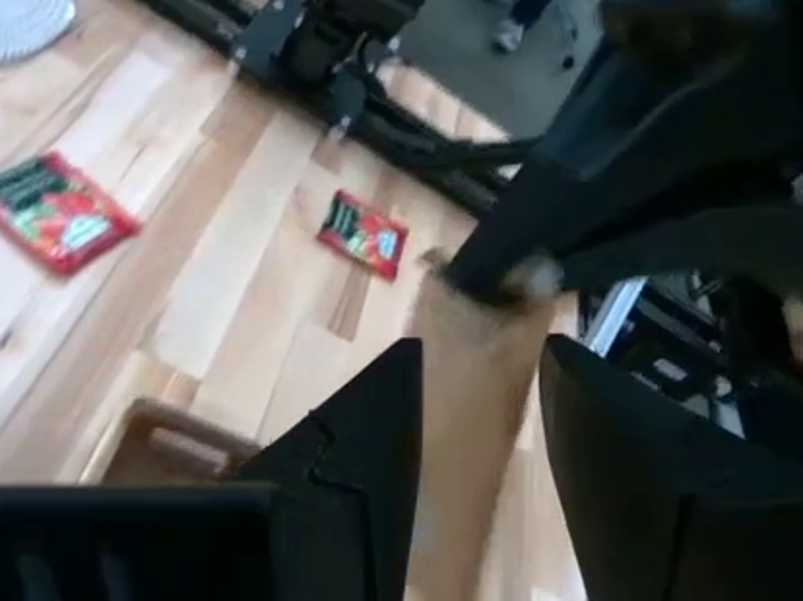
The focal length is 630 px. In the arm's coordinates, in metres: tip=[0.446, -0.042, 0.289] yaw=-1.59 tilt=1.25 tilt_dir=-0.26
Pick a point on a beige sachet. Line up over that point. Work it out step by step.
Beige sachet: pixel (481, 318)
Where the gripper would land: below the picture
Offset right in the picture ≈ 0.012 m
Offset up in the picture ≈ 0.027 m
Picture right, in the arm's axes = (cos(yaw), sin(yaw)) = (cos(-1.59), sin(-1.59)) = (-0.019, -1.000)
Picture up, in the arm's axes = (-sin(yaw), cos(yaw)) = (1.000, -0.019)
Move = offset right × picture right + offset up × picture up = 0.012 × (-0.019, -1.000) + 0.027 × (1.000, -0.019) = (0.027, -0.013) m
New position = tip + move = (0.446, -0.042) + (0.027, -0.013) = (0.473, -0.055) m
Distance to move = √(0.027² + (-0.013)²) = 0.030 m
Lined up before the move (within 0.02 m)? 0.030 ≥ 0.02, so no
